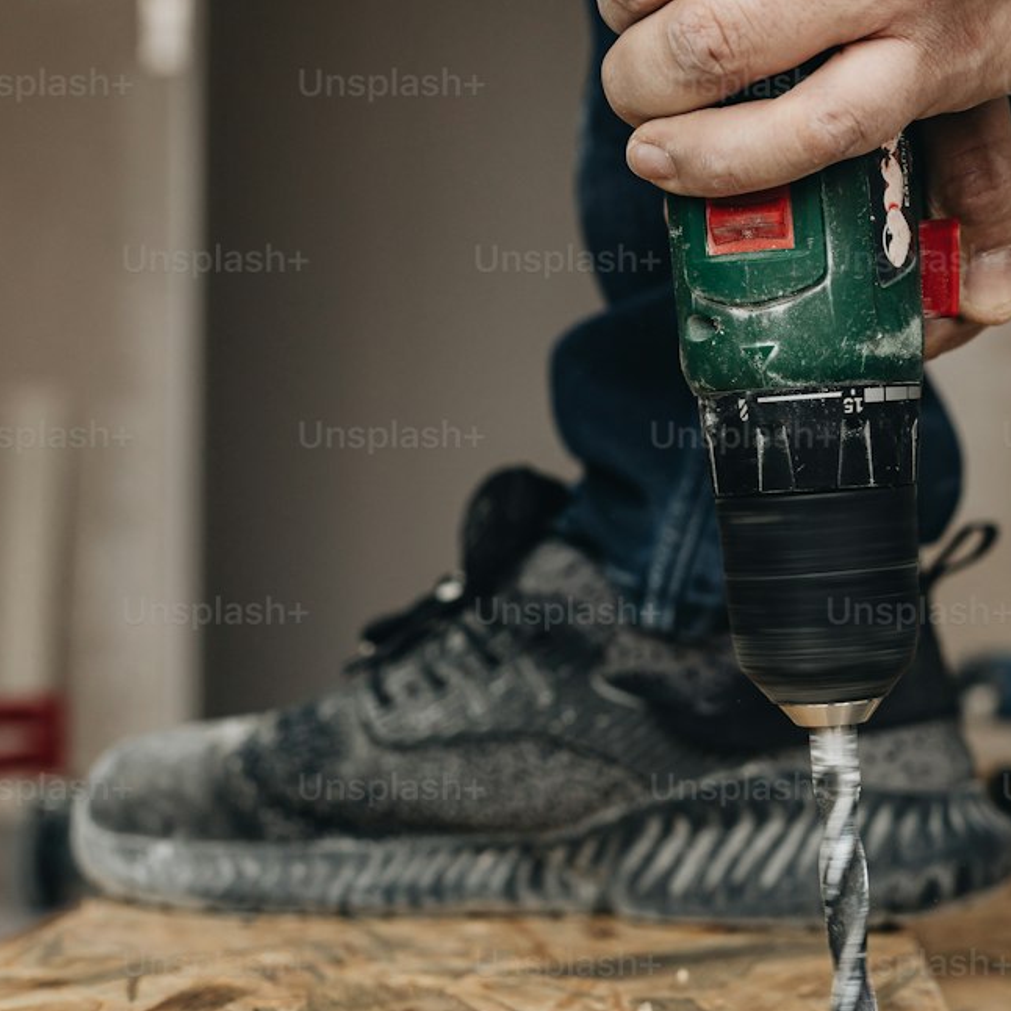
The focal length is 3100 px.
Prompt: How much is the distance from the work sneaker seen at 531,767 to the power drill seen at 838,448? In inches, please.
Response: around 10.5 inches

Prompt: Estimate how far the shoe sole seen at 581,863 lies from the drill bit seen at 845,894 in the physical scene. In inches, please.
Response: around 9.9 inches

Prompt: Depth comparison between the drill bit seen at 845,894 and the work sneaker seen at 531,767: which is farther?
Response: the work sneaker

Prompt: Before I go further, how long is the work sneaker seen at 531,767? In inches, please.
Response: around 11.0 inches

